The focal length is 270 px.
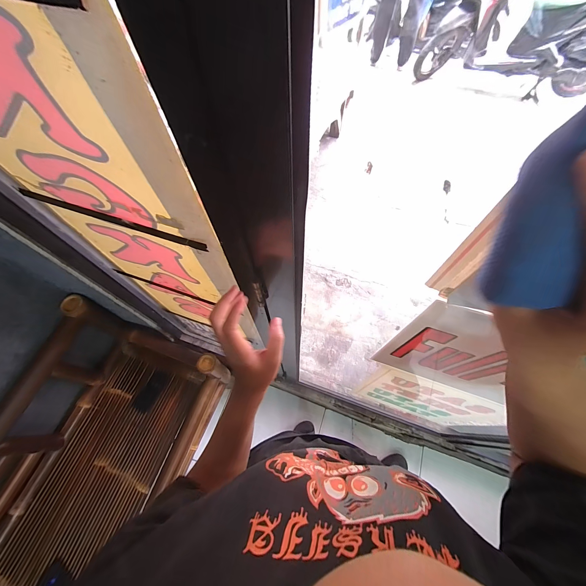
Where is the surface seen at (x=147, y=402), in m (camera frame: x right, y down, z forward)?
(-0.567, 0.425, 1.052)

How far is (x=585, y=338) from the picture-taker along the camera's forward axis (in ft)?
0.427

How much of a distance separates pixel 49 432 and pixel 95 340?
0.333 m

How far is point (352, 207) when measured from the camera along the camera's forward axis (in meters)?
1.886

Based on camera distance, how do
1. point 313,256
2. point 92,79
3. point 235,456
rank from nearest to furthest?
point 92,79 < point 235,456 < point 313,256

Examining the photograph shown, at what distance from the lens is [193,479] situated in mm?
372

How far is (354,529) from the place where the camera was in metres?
0.224

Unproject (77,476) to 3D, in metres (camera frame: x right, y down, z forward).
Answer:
(-0.737, 0.628, 0.924)

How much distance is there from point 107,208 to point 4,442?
0.842 m

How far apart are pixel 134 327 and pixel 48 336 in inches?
12.07

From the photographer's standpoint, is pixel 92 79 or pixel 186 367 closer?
pixel 92 79

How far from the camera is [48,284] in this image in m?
0.819

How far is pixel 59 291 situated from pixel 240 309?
87.6 cm

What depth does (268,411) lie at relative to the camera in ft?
4.385

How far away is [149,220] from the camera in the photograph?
405 millimetres

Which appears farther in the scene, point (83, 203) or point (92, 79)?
point (83, 203)

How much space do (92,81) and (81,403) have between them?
116.5 cm

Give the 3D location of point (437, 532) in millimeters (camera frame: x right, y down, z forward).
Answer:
(122, 201, 227)

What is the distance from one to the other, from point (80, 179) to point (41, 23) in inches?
8.70

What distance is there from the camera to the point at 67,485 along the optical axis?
90.9 cm

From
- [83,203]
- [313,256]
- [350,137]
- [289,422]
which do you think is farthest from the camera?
[350,137]

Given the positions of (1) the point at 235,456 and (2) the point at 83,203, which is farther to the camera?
(2) the point at 83,203

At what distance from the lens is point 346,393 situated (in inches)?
47.98
